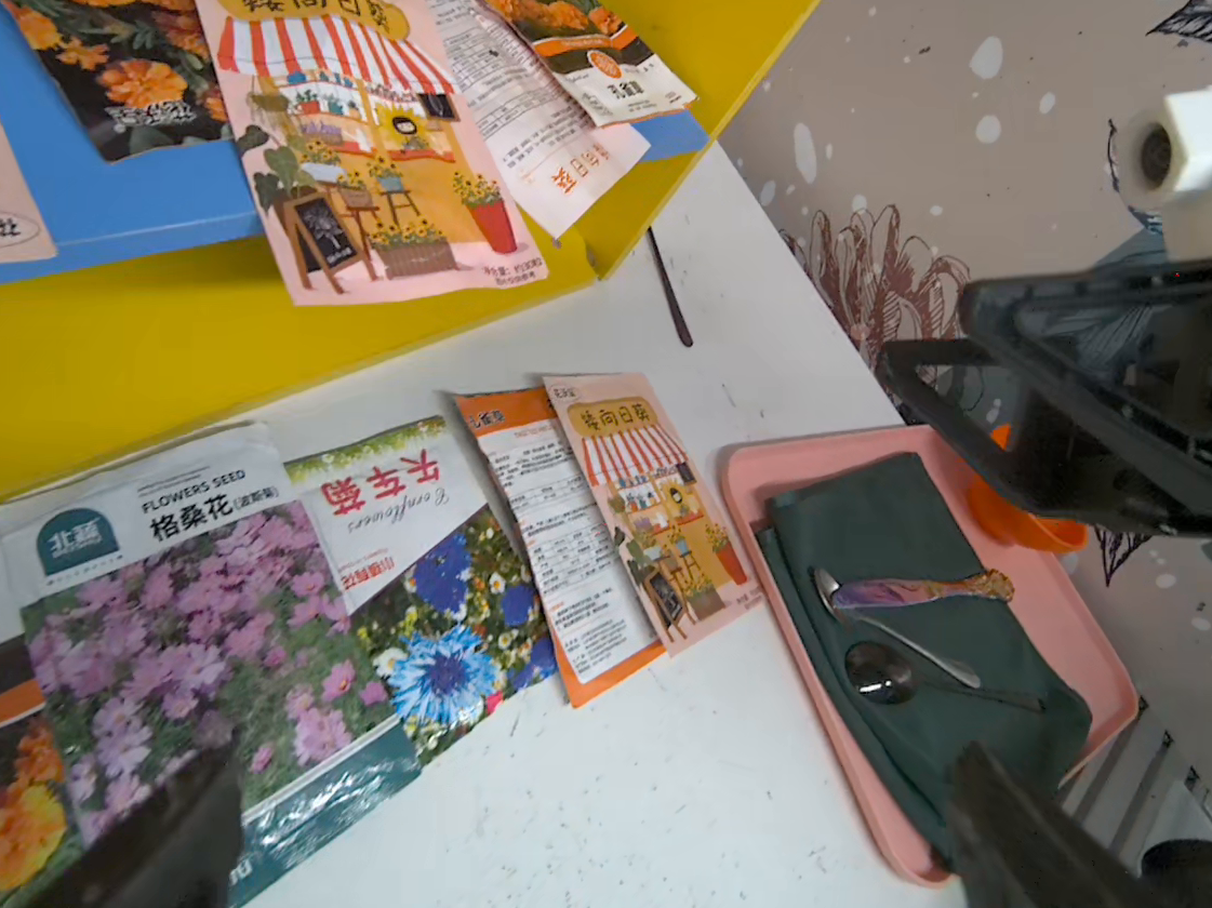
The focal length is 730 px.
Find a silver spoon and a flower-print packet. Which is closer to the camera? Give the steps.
Silver spoon: at (958, 670), depth: about 53.3 cm
Flower-print packet: at (187, 622), depth: about 30.0 cm
Depths: 30.0 < 53.3
Closer: flower-print packet
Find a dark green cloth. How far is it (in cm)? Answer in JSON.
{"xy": [857, 526], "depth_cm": 56.3}
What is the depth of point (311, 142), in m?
0.28
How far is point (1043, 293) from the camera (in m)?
0.21
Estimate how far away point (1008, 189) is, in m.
0.69
